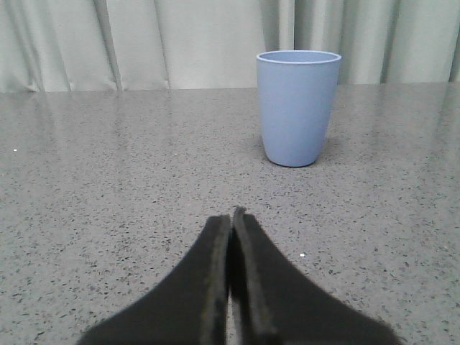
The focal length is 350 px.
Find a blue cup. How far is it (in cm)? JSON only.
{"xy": [296, 108], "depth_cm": 31.8}
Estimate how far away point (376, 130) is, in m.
0.446
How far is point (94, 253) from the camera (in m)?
0.238
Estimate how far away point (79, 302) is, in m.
0.200
